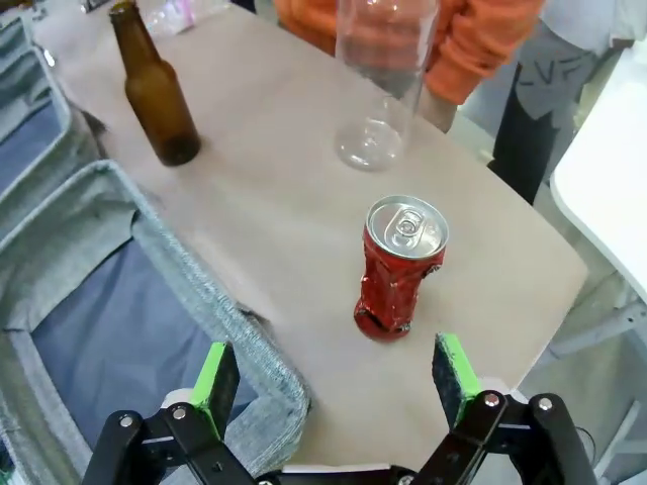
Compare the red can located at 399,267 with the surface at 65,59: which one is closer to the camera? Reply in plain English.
The red can located at 399,267 is in front.

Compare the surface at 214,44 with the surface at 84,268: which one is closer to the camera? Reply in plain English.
The surface at 84,268 is in front.

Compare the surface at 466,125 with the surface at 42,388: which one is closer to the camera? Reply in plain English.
The surface at 42,388 is in front.

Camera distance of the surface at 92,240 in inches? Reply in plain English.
It's 12.7 inches away.

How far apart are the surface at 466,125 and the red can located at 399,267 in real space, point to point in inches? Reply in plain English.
approx 66.7 inches

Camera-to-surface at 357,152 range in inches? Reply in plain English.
Roughly 15.1 inches.

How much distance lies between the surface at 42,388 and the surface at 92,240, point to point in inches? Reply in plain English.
roughly 6.3 inches

